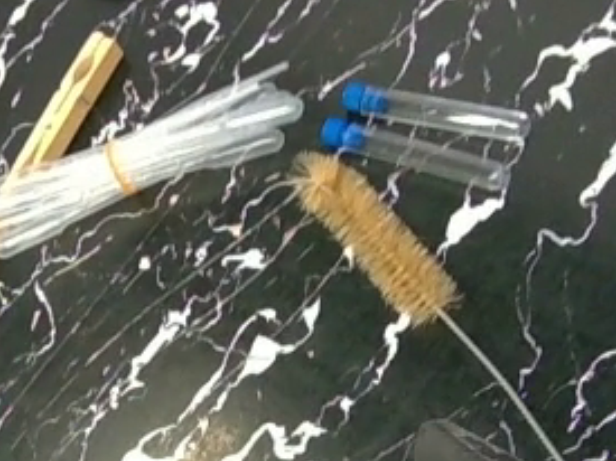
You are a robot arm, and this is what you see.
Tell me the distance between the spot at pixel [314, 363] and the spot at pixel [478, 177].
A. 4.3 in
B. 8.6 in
A.
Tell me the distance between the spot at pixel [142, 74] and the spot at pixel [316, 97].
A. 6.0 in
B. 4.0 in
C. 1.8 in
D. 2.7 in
B.
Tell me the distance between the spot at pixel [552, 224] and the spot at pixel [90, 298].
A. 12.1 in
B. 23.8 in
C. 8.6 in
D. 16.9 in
C.
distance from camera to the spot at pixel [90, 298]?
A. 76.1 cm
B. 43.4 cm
B.
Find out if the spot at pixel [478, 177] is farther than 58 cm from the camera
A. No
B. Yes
A.
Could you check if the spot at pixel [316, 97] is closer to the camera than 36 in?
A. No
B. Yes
B.
